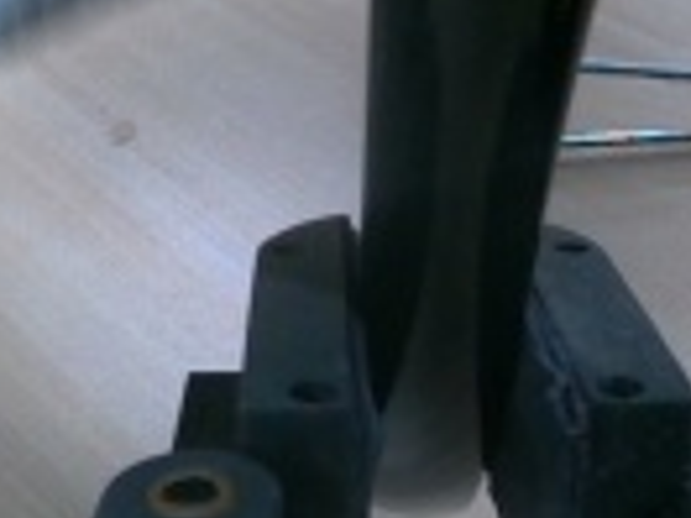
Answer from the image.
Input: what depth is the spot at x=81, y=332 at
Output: Roughly 202 millimetres from the viewpoint.
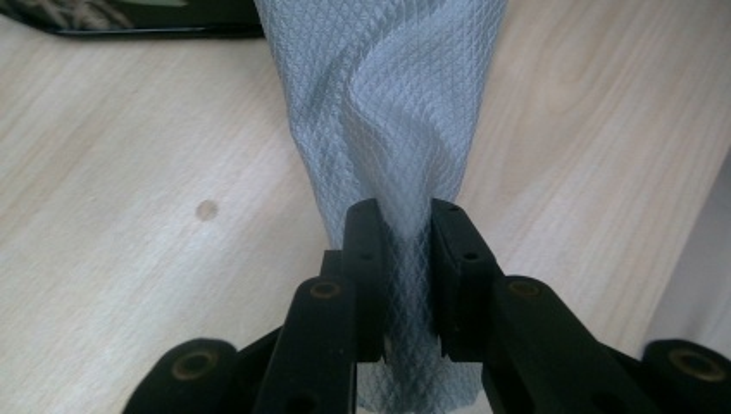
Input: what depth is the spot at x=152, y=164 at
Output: Roughly 115 millimetres from the viewpoint.
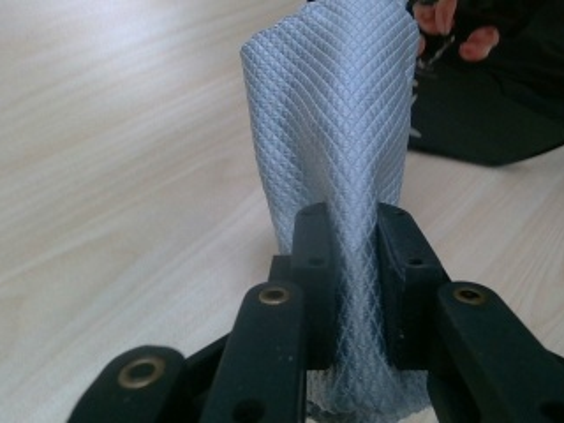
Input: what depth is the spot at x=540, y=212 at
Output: Roughly 235 millimetres from the viewpoint.
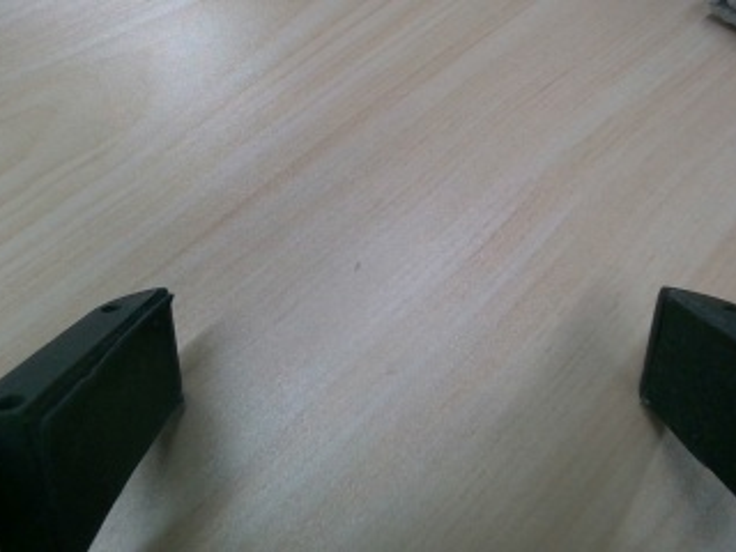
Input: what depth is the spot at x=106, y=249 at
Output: Roughly 112 millimetres from the viewpoint.
